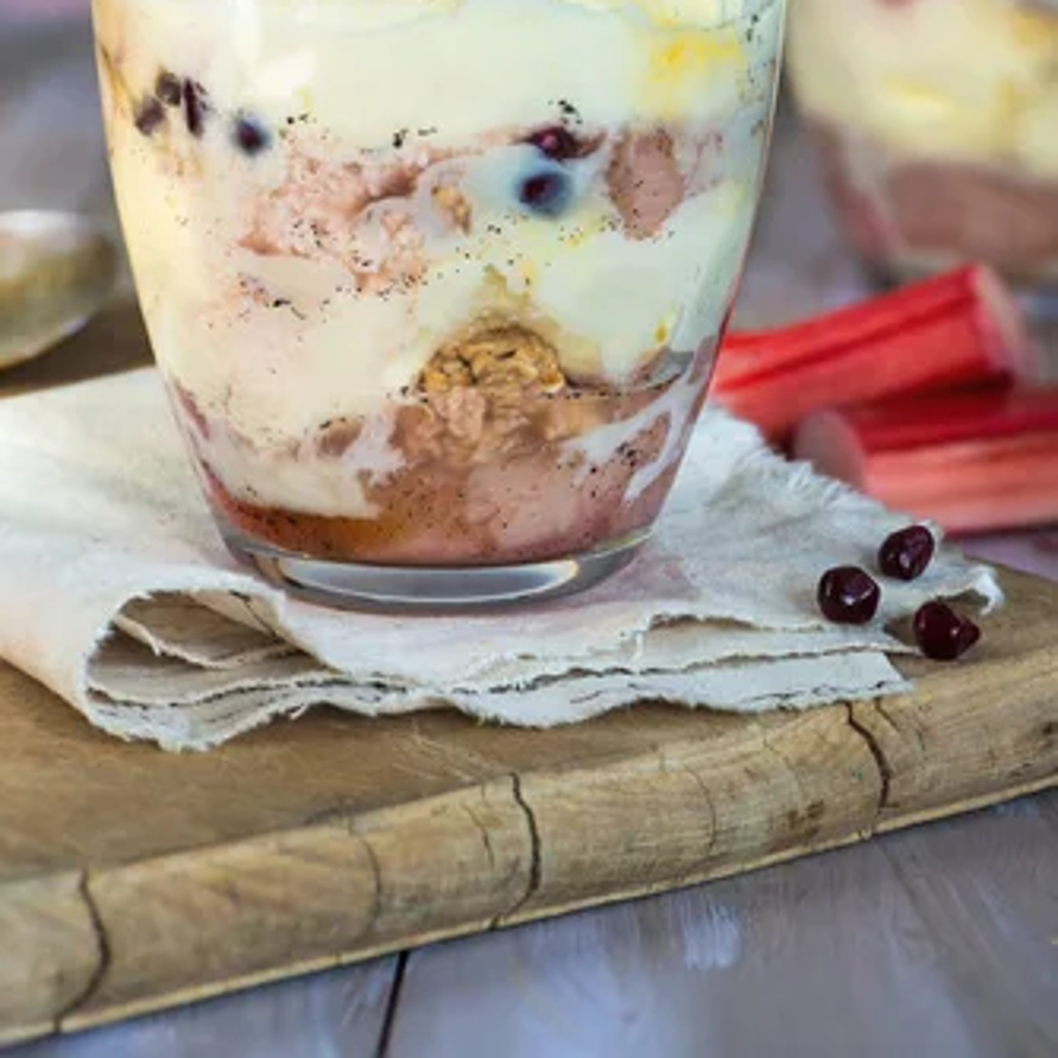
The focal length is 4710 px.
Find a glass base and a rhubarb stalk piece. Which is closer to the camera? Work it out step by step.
Glass base: pixel (429, 581), depth ≈ 55.6 cm
Rhubarb stalk piece: pixel (875, 350), depth ≈ 65.2 cm
Compare the depths: 55.6 < 65.2
Closer to the camera: glass base
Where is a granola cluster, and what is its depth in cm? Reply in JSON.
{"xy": [495, 362], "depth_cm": 54.2}
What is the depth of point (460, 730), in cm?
52.7
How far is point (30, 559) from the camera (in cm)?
55.1
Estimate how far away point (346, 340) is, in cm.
54.0
